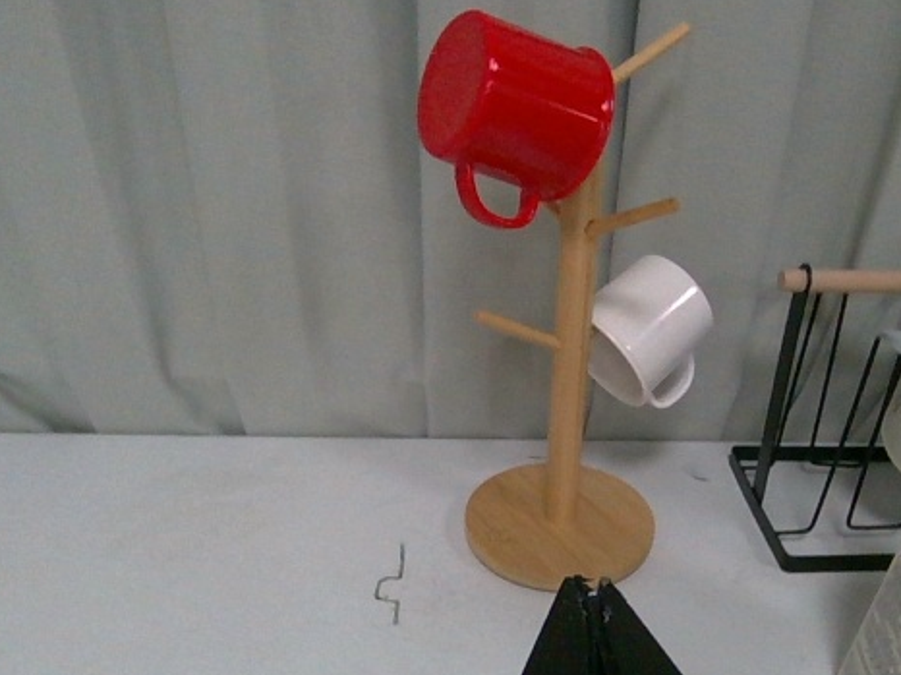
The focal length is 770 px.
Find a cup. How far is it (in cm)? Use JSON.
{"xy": [513, 101], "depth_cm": 34.0}
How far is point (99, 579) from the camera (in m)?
0.478
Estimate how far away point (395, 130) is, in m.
0.475
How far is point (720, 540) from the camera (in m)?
0.521
